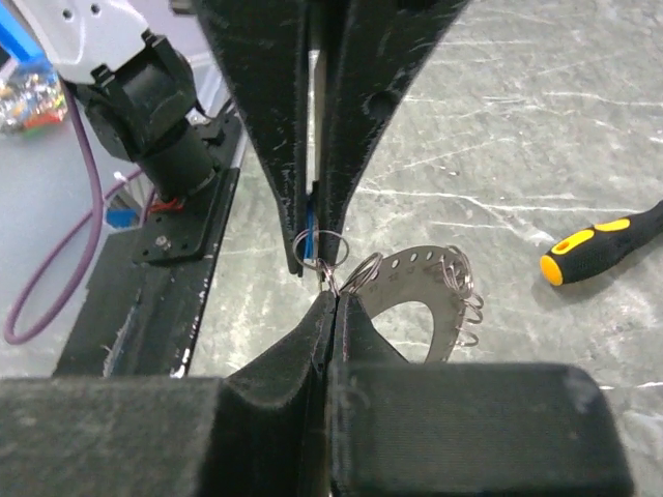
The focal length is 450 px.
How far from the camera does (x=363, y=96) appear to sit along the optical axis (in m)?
0.103

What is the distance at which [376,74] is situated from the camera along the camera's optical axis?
0.096 meters

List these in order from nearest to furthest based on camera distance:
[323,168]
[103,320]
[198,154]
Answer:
1. [323,168]
2. [103,320]
3. [198,154]

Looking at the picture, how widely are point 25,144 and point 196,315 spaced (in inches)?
18.60

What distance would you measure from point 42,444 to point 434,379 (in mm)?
28

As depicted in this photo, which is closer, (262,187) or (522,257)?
(522,257)

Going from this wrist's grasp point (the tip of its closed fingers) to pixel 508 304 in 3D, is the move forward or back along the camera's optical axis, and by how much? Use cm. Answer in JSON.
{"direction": "forward", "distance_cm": 14.1}

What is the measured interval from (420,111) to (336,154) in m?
0.353

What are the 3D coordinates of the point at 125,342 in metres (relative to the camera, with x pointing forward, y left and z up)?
(0.367, 0.163, -0.074)

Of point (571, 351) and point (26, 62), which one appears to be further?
point (26, 62)

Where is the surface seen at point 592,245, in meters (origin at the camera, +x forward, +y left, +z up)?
(0.266, -0.161, 0.002)

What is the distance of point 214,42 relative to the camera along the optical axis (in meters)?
0.089

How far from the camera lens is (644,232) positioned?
10.69 inches

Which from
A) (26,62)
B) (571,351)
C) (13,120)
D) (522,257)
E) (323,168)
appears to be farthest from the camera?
(26,62)

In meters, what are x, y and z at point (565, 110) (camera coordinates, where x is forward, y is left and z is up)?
(0.384, -0.207, 0.123)

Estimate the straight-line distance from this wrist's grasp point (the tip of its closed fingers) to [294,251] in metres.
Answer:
0.023

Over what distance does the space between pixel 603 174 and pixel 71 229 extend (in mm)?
499

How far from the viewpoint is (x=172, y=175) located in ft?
1.397

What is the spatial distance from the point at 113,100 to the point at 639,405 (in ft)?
1.303

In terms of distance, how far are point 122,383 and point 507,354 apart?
0.273m

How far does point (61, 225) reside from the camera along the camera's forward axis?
498mm

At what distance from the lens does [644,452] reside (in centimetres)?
21.9

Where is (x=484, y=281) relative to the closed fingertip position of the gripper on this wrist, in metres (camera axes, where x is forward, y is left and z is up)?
(0.157, -0.103, -0.005)

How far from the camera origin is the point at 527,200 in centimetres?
33.7

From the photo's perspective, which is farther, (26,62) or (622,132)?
(26,62)

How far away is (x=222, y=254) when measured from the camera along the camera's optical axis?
1.321 feet

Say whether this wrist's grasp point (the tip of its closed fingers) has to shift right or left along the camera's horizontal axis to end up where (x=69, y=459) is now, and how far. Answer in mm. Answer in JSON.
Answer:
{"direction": "left", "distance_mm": 21}
